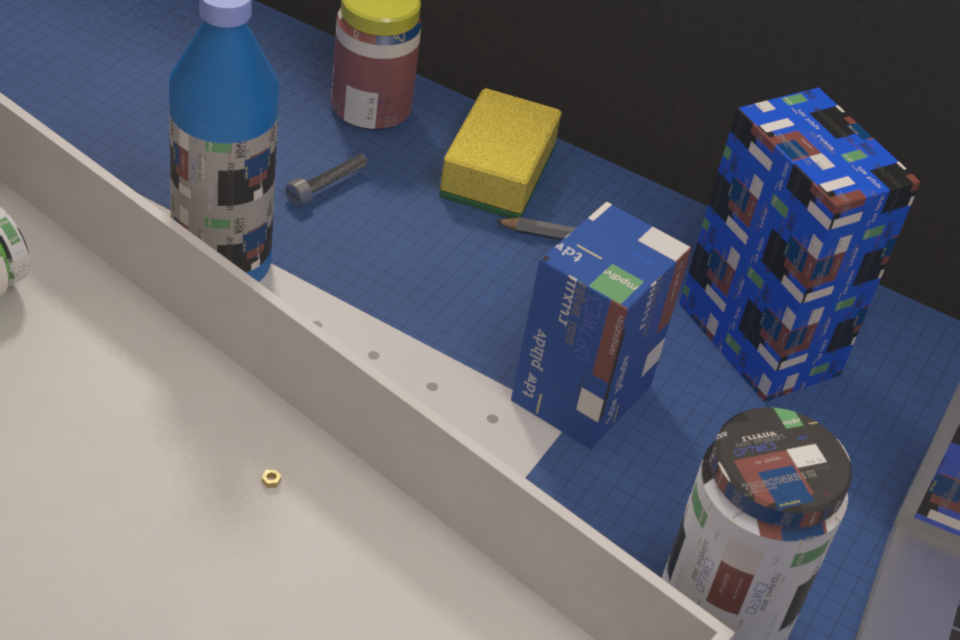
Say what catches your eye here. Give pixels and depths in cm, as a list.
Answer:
- bottle [225, 138]: 93.6 cm
- box [598, 323]: 90.1 cm

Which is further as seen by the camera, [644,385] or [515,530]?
[644,385]

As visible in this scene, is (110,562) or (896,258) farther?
(896,258)

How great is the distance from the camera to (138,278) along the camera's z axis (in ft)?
3.306

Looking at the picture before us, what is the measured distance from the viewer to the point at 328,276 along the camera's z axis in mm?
1048

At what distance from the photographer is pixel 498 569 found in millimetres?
887

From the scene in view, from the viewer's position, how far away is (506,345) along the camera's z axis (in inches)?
40.24

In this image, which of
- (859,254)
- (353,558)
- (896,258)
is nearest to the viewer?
(353,558)

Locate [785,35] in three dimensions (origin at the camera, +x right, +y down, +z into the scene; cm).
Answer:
(22.5, -21.0, 115.3)

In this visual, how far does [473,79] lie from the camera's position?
133.2 cm

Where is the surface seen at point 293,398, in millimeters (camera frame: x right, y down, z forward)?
(-113, 48, 951)

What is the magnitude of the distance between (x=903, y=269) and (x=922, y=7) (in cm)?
22.2

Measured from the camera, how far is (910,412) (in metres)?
1.025

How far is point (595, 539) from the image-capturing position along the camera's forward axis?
0.819 meters

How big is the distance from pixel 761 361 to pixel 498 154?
243mm

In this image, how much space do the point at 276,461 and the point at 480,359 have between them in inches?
6.27

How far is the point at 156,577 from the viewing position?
0.854 m

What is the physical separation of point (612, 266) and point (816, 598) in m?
0.225
